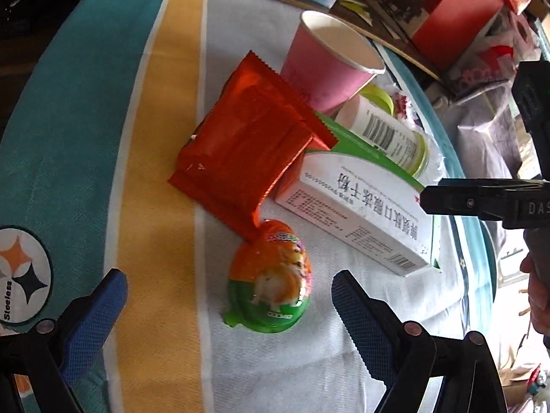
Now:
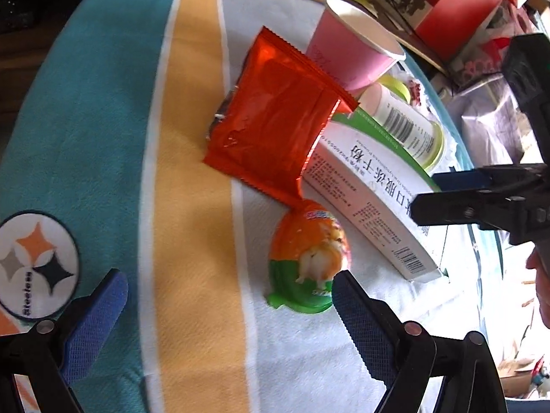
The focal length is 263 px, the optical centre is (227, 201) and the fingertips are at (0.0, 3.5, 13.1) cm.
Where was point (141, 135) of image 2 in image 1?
[112, 156]
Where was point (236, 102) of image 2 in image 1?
[208, 126]
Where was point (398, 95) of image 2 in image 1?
[382, 106]
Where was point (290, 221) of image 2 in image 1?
[250, 244]
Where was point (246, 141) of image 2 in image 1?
[212, 167]
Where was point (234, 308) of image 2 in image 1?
[190, 324]
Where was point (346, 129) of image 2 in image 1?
[327, 156]
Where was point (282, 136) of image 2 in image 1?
[244, 168]
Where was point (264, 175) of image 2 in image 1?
[225, 202]
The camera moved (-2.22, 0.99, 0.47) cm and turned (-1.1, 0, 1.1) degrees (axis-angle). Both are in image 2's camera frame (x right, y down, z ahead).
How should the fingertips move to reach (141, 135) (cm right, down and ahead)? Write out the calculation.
Same point in image 1: (112, 156)
Lens distortion: too large to triangulate
Depth ≈ 15.3 cm
Right of the camera ≈ -5.4 cm
Down from the camera ≈ -4.1 cm
Offset = (right, down, depth) - fingertips = (-5.4, -4.1, 15.3) - (0.0, 3.5, 13.1) = (-5.4, -7.6, 2.2) cm
Would the fingertips close on that exact spot? no
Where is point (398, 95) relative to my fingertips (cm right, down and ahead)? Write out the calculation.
Same point in image 1: (382, 106)
Lens distortion: too large to triangulate
Depth ≈ 19.1 cm
Right of the camera ≈ 15.7 cm
Down from the camera ≈ -9.7 cm
Offset = (right, down, depth) - fingertips = (15.7, -9.7, 19.1) - (0.0, 3.5, 13.1) = (15.7, -13.2, 6.0) cm
Would the fingertips close on that exact spot? no
